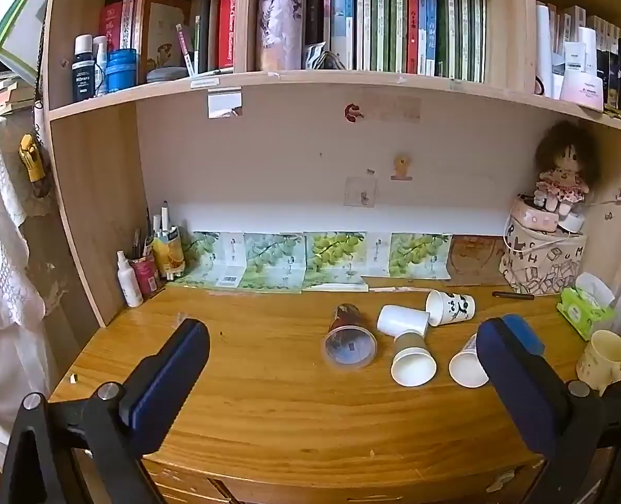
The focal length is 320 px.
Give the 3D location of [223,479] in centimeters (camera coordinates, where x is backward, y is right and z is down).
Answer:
(-34.4, -12.6, 31.1)

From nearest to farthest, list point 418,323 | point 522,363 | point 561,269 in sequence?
1. point 522,363
2. point 418,323
3. point 561,269

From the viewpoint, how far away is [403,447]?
37.3cm

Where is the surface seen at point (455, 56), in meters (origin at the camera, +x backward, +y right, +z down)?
(-0.422, 0.237, -0.324)

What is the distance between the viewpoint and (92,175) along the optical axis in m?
0.53

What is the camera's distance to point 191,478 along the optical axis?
36.7 centimetres

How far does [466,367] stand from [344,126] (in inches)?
20.82

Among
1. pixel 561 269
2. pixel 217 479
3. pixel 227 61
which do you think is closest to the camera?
pixel 217 479

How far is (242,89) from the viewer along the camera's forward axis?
62.1cm

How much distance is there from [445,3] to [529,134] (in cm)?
40.2

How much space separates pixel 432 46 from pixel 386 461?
2.112 ft

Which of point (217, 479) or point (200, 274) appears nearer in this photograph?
point (217, 479)

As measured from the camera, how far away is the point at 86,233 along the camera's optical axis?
526 mm

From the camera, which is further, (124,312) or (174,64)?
(124,312)

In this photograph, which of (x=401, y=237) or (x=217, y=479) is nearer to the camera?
(x=217, y=479)

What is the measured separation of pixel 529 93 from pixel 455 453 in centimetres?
51.1

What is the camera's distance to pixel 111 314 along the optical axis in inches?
23.98

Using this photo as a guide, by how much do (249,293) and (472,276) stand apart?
550 mm

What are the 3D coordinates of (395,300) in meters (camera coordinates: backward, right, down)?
(-0.681, 0.186, 0.108)

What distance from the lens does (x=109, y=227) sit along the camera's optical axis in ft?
1.97

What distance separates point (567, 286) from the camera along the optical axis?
0.62 meters

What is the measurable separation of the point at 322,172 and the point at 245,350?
1.341ft

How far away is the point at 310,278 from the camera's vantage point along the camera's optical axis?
2.526 ft
